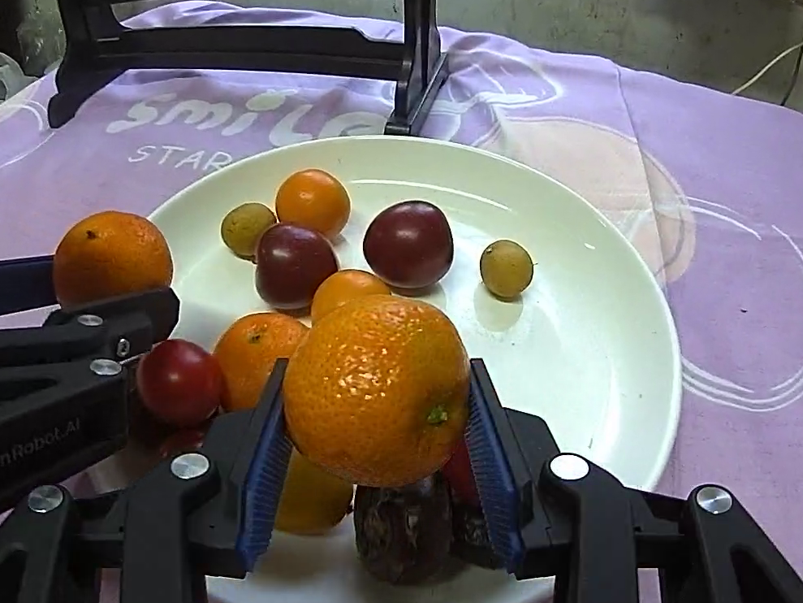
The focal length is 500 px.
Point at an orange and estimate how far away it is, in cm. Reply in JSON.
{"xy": [376, 383], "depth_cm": 9.0}
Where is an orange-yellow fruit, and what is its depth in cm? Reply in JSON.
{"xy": [258, 339], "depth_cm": 17.0}
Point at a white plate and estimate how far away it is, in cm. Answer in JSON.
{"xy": [583, 353], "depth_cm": 20.4}
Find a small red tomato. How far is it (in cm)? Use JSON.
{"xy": [182, 379], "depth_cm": 14.6}
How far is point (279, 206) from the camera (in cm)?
25.1
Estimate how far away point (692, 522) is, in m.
0.058
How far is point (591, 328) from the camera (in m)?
0.211
